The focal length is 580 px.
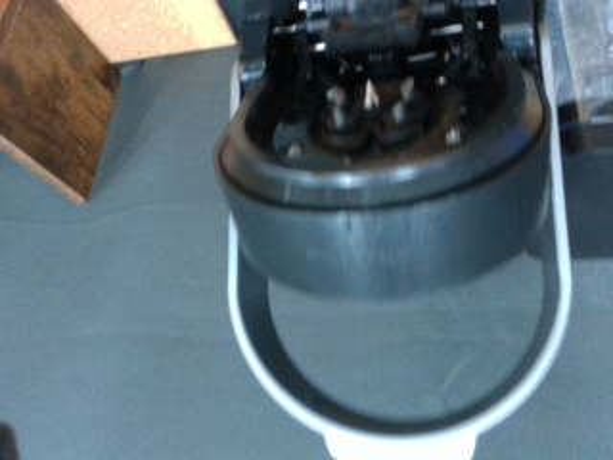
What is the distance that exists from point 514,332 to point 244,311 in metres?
0.270

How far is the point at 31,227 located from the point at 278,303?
29.4 centimetres

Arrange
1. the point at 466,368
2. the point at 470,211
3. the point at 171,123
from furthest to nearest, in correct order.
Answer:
the point at 171,123 → the point at 466,368 → the point at 470,211

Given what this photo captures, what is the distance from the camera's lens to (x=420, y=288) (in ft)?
0.533

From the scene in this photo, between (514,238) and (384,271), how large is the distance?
0.040 meters

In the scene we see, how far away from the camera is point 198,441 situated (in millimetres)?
446

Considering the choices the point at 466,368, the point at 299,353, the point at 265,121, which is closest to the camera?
the point at 265,121

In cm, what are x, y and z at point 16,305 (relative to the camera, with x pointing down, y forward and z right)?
(7.3, 56.0, -28.5)

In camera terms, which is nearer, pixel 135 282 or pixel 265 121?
pixel 265 121

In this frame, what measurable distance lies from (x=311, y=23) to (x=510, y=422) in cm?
30.6

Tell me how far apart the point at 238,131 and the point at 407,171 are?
6.3 centimetres

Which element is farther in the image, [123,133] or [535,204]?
[123,133]

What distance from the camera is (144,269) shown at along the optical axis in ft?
1.746

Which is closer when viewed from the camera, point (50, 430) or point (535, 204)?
point (535, 204)

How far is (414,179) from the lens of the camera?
0.490ft

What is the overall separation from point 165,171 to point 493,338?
346 millimetres

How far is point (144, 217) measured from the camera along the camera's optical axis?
563 mm

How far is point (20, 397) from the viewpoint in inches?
19.95

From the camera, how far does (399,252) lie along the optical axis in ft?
0.508

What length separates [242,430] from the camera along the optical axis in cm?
44.3

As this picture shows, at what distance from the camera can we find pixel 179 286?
511 millimetres

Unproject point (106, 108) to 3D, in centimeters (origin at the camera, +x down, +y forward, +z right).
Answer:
(-13.3, 65.0, -23.2)

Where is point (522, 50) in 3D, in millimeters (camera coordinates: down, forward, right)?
(-61, 203, 71)
